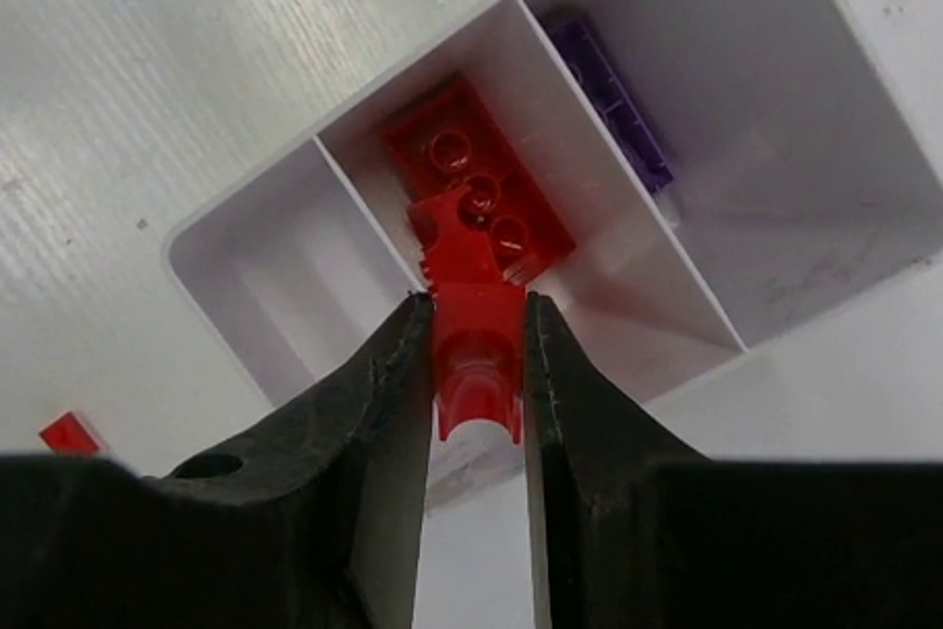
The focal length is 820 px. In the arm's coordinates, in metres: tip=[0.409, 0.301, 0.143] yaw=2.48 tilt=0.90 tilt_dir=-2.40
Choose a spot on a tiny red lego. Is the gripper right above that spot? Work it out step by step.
Tiny red lego: pixel (476, 381)
Going straight down, the gripper lands at: (477, 311)
Error right in the image ≈ -0.003 m
Error up in the image ≈ -0.009 m
Image right, in the arm's axes = (cos(yaw), sin(yaw)) = (cos(2.48), sin(2.48)) = (-0.789, 0.614)
Image up, in the arm's axes = (-sin(yaw), cos(yaw)) = (-0.614, -0.789)
Move = error right × image right + error up × image up = -0.003 × (-0.789, 0.614) + (-0.009) × (-0.614, -0.789) = (0.008, 0.005) m
New position = tip + move = (0.409, 0.301) + (0.008, 0.005) = (0.417, 0.306) m
Distance to move = √(0.008² + 0.005²) = 0.009 m
Lined up (within 0.02 m)? 0.009 < 0.02, so yes
